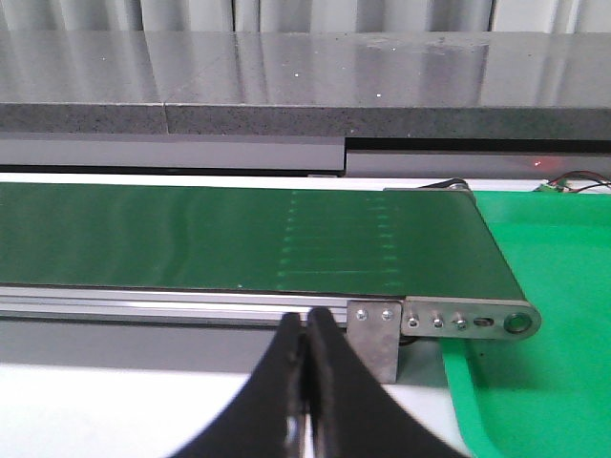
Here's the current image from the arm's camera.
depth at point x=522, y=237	47.8 centimeters
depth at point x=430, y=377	32.9 centimeters
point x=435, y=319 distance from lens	29.0 centimeters
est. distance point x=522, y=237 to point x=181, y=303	34.8 centimeters
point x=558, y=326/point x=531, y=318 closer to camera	point x=531, y=318
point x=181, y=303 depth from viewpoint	30.8 centimeters
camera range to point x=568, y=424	29.0 centimeters
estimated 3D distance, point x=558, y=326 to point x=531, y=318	10.2 centimeters
